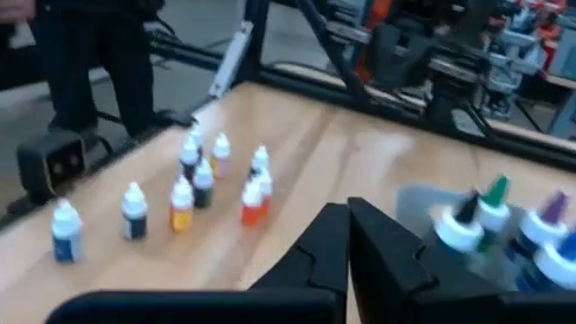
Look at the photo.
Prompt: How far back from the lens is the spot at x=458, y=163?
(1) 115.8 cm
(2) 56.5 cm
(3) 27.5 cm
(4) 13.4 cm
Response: 2

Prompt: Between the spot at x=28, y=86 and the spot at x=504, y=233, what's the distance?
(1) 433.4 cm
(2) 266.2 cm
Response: 2

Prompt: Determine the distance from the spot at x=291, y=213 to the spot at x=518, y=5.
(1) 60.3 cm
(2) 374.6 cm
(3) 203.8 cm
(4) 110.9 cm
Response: 3

